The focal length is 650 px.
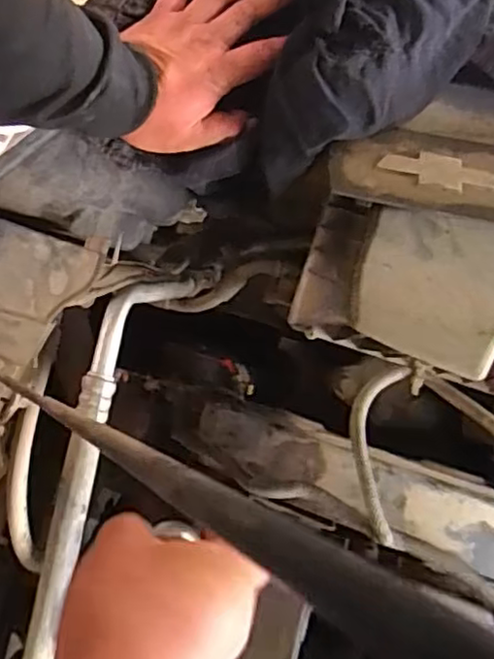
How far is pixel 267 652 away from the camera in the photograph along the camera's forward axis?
0.561m

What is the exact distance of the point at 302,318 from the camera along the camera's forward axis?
2.016 ft

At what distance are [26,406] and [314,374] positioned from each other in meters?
0.319

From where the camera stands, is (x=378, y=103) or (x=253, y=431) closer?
(x=378, y=103)

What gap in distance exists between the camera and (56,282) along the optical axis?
0.525 meters

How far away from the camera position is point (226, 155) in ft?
1.706

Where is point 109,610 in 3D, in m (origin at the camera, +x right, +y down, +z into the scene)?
(-0.067, 0.126, 0.338)

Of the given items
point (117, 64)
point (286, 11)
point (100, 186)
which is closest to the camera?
point (117, 64)

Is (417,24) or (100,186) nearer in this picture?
(417,24)

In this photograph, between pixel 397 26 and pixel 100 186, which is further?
pixel 100 186

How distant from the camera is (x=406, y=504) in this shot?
556 millimetres

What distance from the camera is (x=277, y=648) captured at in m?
0.560

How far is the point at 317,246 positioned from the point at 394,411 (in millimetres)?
197

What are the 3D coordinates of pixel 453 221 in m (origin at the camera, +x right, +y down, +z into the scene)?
(0.147, -0.083, 0.503)

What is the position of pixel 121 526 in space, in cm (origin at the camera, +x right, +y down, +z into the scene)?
(-7.0, 10.2, 38.3)

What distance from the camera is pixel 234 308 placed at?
2.549 feet

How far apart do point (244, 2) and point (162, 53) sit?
0.259ft

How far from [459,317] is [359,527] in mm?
168

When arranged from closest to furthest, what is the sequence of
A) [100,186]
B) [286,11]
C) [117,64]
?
1. [117,64]
2. [286,11]
3. [100,186]

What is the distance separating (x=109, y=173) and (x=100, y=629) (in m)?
0.356

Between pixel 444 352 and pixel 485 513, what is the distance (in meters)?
0.124

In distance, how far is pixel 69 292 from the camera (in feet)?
1.740

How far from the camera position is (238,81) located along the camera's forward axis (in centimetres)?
50.6
